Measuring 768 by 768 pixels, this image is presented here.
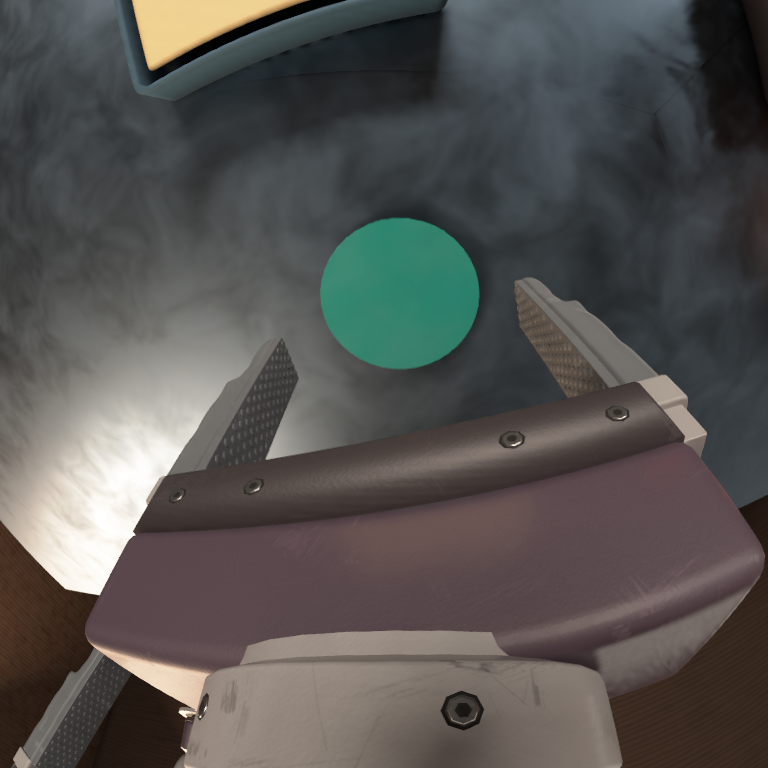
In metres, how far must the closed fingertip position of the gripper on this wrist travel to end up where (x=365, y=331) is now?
0.076

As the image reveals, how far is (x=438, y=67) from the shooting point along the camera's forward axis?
0.177 metres

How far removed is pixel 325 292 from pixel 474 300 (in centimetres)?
9.4

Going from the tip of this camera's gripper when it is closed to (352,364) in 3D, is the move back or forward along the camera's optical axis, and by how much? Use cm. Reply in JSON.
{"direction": "forward", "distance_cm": 9.2}

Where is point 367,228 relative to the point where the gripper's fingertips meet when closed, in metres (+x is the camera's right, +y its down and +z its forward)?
(-0.018, -0.067, 0.039)

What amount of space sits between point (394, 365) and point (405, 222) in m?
0.095

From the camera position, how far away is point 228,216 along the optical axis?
8.85 inches

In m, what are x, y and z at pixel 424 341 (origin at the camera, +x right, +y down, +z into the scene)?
(0.026, -0.028, 0.259)

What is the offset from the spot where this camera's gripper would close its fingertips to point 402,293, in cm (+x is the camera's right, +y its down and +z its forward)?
(0.4, -3.1, 5.9)

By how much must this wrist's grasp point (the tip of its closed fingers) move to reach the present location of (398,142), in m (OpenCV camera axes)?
(0.001, -0.115, 0.018)

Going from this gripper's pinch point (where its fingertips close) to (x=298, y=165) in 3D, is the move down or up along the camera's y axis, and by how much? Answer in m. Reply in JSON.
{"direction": "up", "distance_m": 0.105}

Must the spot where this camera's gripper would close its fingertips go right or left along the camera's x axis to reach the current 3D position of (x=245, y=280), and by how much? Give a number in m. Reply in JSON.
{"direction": "left", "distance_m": 0.099}

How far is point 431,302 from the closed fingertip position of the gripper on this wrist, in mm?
71

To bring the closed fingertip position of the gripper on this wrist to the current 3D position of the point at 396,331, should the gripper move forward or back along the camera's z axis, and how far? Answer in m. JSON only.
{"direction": "forward", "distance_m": 0.072}

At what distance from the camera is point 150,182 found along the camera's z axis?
211 millimetres

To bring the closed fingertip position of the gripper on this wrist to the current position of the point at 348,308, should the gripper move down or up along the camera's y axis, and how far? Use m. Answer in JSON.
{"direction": "up", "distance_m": 0.023}

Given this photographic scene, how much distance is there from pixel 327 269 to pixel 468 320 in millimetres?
95

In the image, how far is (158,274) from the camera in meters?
0.244

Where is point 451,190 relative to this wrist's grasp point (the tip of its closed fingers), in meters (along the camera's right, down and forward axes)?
(0.032, -0.090, 0.031)

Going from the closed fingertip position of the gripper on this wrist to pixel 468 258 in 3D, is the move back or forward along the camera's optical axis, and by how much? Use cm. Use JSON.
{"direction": "forward", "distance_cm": 4.6}
